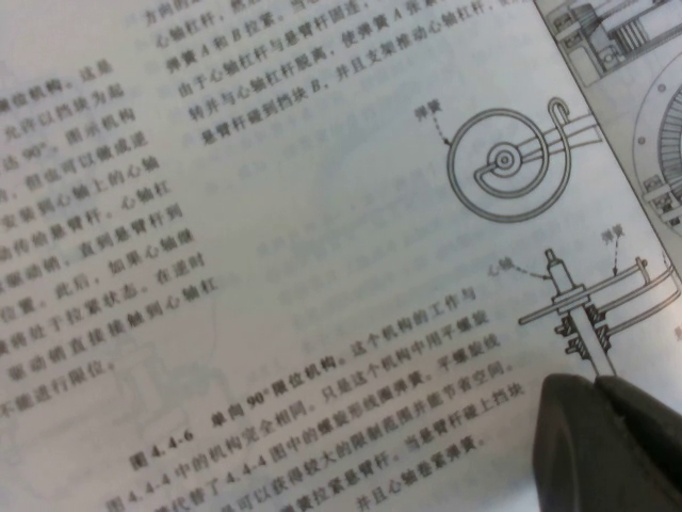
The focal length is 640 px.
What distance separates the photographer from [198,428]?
11.7cm

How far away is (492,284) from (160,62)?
0.08m

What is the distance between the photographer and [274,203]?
5.46 inches

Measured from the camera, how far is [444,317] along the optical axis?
0.14 meters

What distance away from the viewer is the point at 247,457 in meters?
0.12

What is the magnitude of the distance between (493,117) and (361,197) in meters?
0.04

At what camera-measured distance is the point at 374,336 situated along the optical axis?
0.14 meters

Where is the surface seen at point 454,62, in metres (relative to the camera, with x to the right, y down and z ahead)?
(0.027, -0.047, 0.149)

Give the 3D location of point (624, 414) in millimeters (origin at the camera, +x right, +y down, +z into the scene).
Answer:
(43, 22, 97)

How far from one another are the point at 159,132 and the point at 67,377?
0.05m

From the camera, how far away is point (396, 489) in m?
0.12

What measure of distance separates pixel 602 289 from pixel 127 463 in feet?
0.35

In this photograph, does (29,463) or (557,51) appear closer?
(29,463)

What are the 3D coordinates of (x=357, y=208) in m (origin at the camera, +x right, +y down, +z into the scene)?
(0.004, -0.012, 0.140)

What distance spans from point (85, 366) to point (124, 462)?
0.061 ft

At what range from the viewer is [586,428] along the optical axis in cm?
9.1

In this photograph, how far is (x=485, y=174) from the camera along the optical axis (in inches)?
5.71

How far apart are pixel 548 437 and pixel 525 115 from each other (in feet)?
0.25

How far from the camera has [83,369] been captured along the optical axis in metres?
0.12
